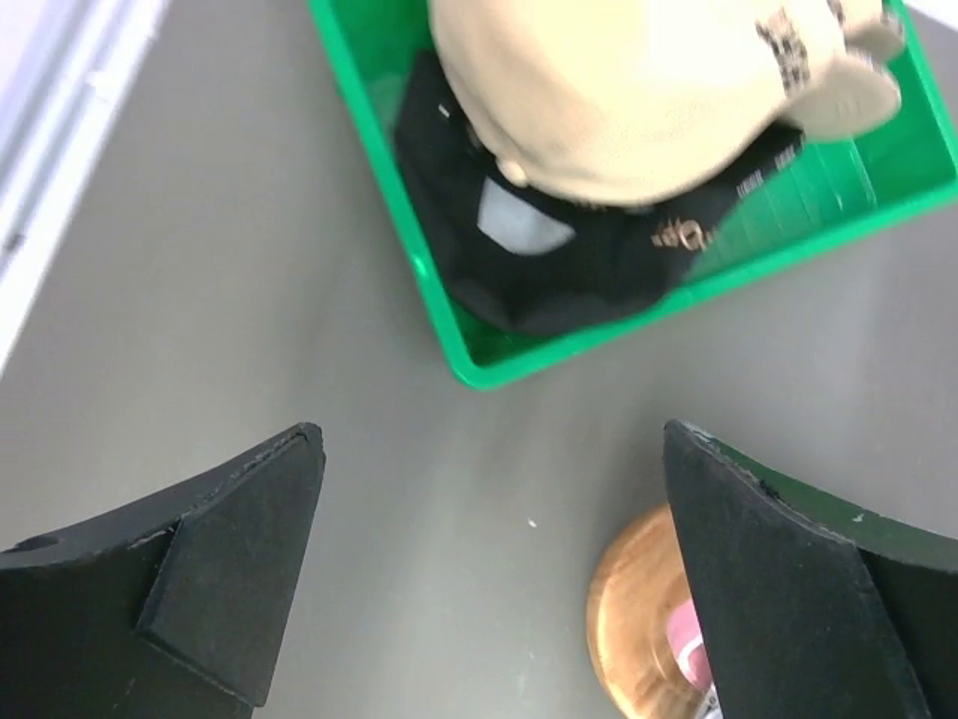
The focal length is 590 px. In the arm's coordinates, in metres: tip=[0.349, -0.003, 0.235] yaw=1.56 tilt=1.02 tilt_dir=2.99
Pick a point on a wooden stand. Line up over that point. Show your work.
Wooden stand: at (639, 584)
Spot straight below the gripper: (416, 438)
Gap right in the image: about 0.137 m
Gap up in the image: about -0.090 m
Image right, in the arm's axes = (cos(yaw), sin(yaw)) = (cos(1.56), sin(1.56)) = (0.011, 1.000)
Image up, in the arm's axes = (-sin(yaw), cos(yaw)) = (-1.000, 0.011)
Move = gap right * image right + gap up * image up = 0.137 * (0.011, 1.000) + (-0.090) * (-1.000, 0.011) = (0.092, 0.136) m
Target = tip + move = (0.349, -0.003) + (0.092, 0.136) = (0.441, 0.133) m
Length of the move = sqrt(0.092^2 + 0.136^2) = 0.164 m
Already lined up (within 0.02 m)? 0.164 >= 0.02, so no
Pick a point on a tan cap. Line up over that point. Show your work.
Tan cap: at (603, 101)
Spot straight below the gripper: (416, 438)
Gap right in the image: about 0.059 m
Gap up in the image: about 0.133 m
Image right, in the arm's axes = (cos(yaw), sin(yaw)) = (cos(1.56), sin(1.56)) = (0.011, 1.000)
Image up, in the arm's axes = (-sin(yaw), cos(yaw)) = (-1.000, 0.011)
Move = gap right * image right + gap up * image up = 0.059 * (0.011, 1.000) + 0.133 * (-1.000, 0.011) = (-0.132, 0.060) m
Target = tip + move = (0.349, -0.003) + (-0.132, 0.060) = (0.217, 0.057) m
Length of the move = sqrt((-0.132)^2 + 0.060^2) = 0.145 m
Already lined up (within 0.02 m)? 0.145 >= 0.02, so no
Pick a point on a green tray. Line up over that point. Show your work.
Green tray: at (846, 190)
Spot straight below the gripper: (416, 438)
Gap right in the image: about 0.315 m
Gap up in the image: about 0.182 m
Image right, in the arm's axes = (cos(yaw), sin(yaw)) = (cos(1.56), sin(1.56)) = (0.011, 1.000)
Image up, in the arm's axes = (-sin(yaw), cos(yaw)) = (-1.000, 0.011)
Move = gap right * image right + gap up * image up = 0.315 * (0.011, 1.000) + 0.182 * (-1.000, 0.011) = (-0.179, 0.317) m
Target = tip + move = (0.349, -0.003) + (-0.179, 0.317) = (0.170, 0.314) m
Length of the move = sqrt((-0.179)^2 + 0.317^2) = 0.364 m
Already lined up (within 0.02 m)? 0.364 >= 0.02, so no
